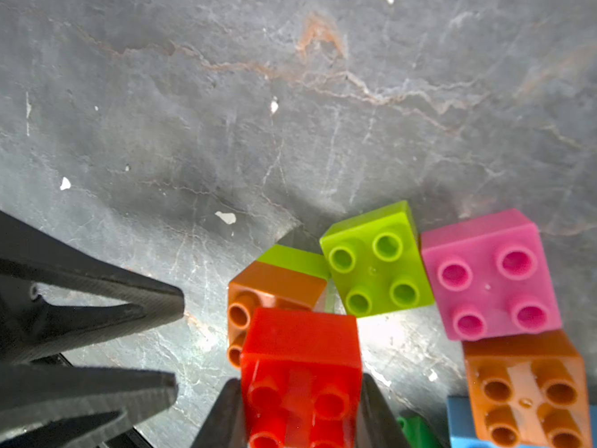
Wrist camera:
The surface at [191, 231] lies at a distance from the orange brick seen at [271, 285] of about 70mm.
The surface at [108, 407] lies at a distance from the surface at [82, 398] of about 10mm.
The surface at [73, 41] lies at a distance from the surface at [281, 311] of about 170mm.
The surface at [82, 176] lies at a distance from the surface at [448, 254] of about 196mm.
